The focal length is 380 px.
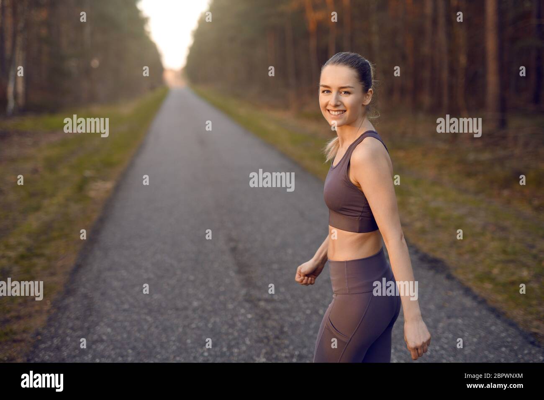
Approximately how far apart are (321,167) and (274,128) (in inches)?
357

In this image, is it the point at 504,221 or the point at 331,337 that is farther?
the point at 504,221

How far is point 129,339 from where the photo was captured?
12.0ft

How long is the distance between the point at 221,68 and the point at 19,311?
73713 millimetres

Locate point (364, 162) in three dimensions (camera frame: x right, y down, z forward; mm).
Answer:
(420, -172, 1719)

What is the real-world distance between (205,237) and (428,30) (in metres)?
20.7

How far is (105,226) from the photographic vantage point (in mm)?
6789

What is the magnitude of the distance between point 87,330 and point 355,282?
3081mm

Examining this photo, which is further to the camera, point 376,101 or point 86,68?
point 86,68

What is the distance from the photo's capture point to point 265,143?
1591 centimetres

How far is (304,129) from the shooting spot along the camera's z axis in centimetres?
1888

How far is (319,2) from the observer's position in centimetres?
2353

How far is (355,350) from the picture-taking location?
1927 millimetres

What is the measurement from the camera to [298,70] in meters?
42.3

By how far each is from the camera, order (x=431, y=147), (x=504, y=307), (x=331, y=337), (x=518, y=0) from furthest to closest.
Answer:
1. (x=518, y=0)
2. (x=431, y=147)
3. (x=504, y=307)
4. (x=331, y=337)

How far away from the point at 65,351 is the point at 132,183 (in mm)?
6835

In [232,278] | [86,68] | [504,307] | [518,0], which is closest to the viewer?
[504,307]

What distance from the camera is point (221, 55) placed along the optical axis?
2498 inches

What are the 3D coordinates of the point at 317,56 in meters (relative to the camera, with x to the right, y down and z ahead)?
(3.78, -11.86, 31.17)

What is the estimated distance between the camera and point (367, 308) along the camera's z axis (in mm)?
1888

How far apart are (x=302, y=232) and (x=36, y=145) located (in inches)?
468

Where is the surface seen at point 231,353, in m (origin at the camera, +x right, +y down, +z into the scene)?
(-0.37, 1.40, 3.44)
